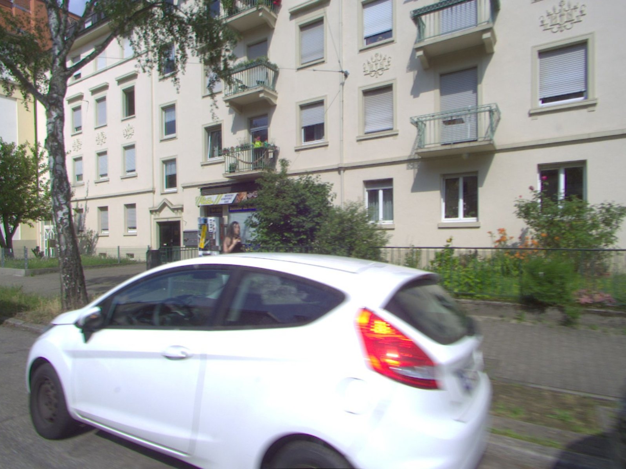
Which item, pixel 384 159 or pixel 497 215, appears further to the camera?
pixel 384 159

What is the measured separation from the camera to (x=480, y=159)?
12.2 metres

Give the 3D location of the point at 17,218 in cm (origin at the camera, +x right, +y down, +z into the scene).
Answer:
(-1723, -90, 2246)

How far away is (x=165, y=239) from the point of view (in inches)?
841

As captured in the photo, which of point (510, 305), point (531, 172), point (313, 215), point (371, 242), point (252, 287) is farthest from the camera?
point (531, 172)

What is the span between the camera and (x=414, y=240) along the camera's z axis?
1330 cm

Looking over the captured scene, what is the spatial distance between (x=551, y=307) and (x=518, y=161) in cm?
677

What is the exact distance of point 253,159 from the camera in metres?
16.1

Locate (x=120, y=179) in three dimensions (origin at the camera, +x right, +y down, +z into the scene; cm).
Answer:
(-1142, -313, 2288)

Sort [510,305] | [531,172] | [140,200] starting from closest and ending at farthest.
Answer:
[510,305], [531,172], [140,200]

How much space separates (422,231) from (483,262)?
2209 mm

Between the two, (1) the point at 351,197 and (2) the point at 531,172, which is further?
(1) the point at 351,197

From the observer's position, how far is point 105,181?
2372 cm

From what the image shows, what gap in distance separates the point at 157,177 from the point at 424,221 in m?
15.0

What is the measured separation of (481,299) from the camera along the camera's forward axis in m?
6.80

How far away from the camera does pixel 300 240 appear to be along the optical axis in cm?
1066

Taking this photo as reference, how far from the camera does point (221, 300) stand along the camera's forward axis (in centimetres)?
403

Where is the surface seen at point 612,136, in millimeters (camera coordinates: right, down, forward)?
(8051, -2538, 10337)

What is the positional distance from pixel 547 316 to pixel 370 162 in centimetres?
902

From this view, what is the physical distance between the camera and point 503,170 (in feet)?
38.8

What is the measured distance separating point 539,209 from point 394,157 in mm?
5177

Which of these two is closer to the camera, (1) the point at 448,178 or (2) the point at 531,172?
(2) the point at 531,172

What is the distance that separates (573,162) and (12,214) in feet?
87.4
